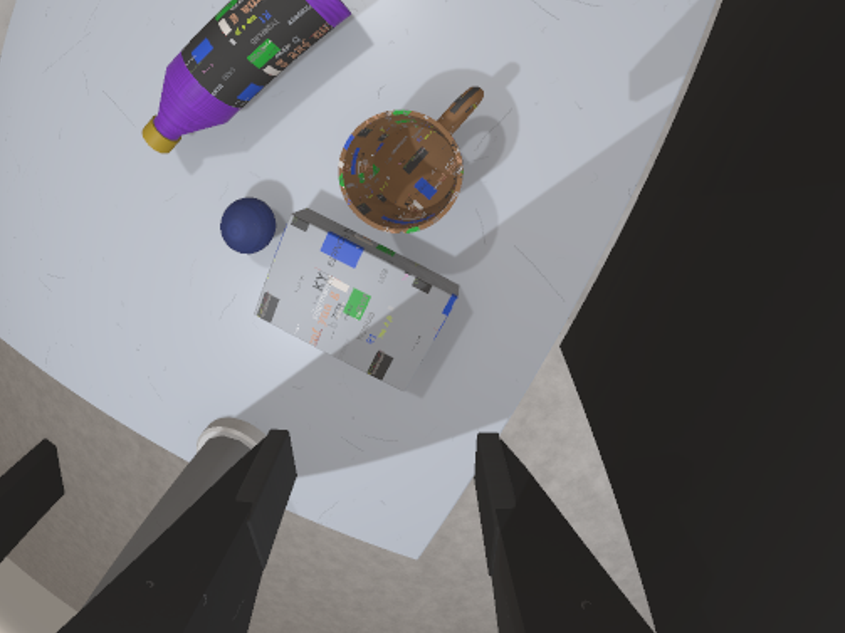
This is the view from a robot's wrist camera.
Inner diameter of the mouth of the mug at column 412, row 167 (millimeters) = 67 millimeters
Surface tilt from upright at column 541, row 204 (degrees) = 90 degrees
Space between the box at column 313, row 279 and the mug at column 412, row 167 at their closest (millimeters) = 27 millimeters
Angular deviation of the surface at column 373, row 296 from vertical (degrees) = 90 degrees
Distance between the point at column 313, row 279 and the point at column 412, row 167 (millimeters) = 106 millimeters
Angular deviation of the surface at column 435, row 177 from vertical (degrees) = 90 degrees
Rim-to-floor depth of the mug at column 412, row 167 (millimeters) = 67 millimeters
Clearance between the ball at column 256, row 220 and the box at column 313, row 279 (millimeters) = 11 millimeters
